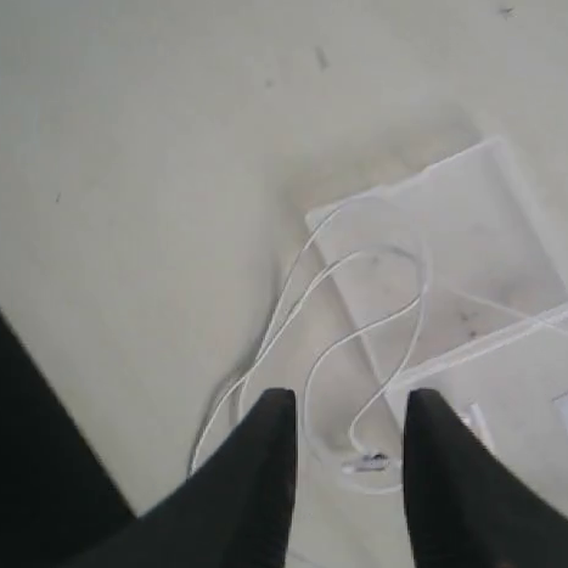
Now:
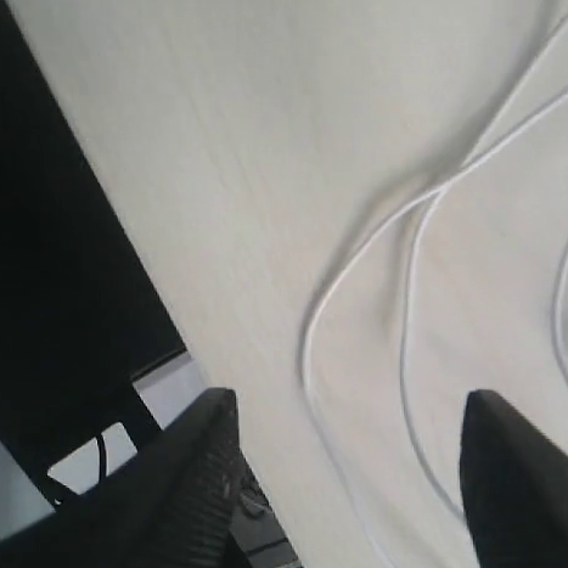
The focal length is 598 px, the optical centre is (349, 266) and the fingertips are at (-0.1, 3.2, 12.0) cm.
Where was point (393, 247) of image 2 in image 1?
[229, 411]
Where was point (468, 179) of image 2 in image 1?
[259, 367]
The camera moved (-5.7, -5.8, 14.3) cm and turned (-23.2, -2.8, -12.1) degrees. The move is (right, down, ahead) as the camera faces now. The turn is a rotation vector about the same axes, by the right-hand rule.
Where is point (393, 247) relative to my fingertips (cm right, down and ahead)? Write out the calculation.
Same point in image 1: (229, 411)
Lens distortion: small
With the camera's turn undone = (229, 411) rotated by (23.2, 2.8, 12.1) degrees = (258, 142)
Parallax in x = 258 - 393 = -135 px
Pixels from centre = 258 - 349 = -91 px
Depth = (focal length * move right - pixels from centre * move ahead) / parallax = (598 * (-5.7) - (-91) * 14.3) / (-135) = (-3408.6 - (-1301.3)) / (-135) = -2107.3 / (-135) = 15.6 cm
Right of the camera = (x - centre x) * depth / focal length = (393 - 349) * 15.6 / 598 = 1.1 cm
Down from the camera = (y - centre y) * depth / focal length = (247 - 266) * 15.6 / 598 = -0.5 cm
From the fingertips = (right, down, depth) - fingertips = (1.1, -0.5, 15.6) - (-0.1, 3.2, 12.0) = (1.2, -3.7, 3.6) cm
Between the fingers? no
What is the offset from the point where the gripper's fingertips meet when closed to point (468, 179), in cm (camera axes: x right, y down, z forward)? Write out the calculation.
Same point in image 1: (259, 367)
Lens distortion: small
With the camera's turn undone = (259, 367) rotated by (23.2, 2.8, 12.1) degrees = (294, 104)
Parallax in x = 294 - 468 = -174 px
Pixels from centre = 294 - 349 = -55 px
Depth = (focal length * move right - pixels from centre * move ahead) / parallax = (598 * (-5.7) - (-55) * 14.3) / (-174) = (-3408.6 - (-786.5)) / (-174) = -2622.1 / (-174) = 15.1 cm
Right of the camera = (x - centre x) * depth / focal length = (468 - 349) * 15.1 / 598 = 3.0 cm
Down from the camera = (y - centre y) * depth / focal length = (179 - 266) * 15.1 / 598 = -2.2 cm
From the fingertips = (right, down, depth) - fingertips = (3.0, -2.2, 15.1) - (-0.1, 3.2, 12.0) = (3.1, -5.4, 3.1) cm
Between the fingers? no
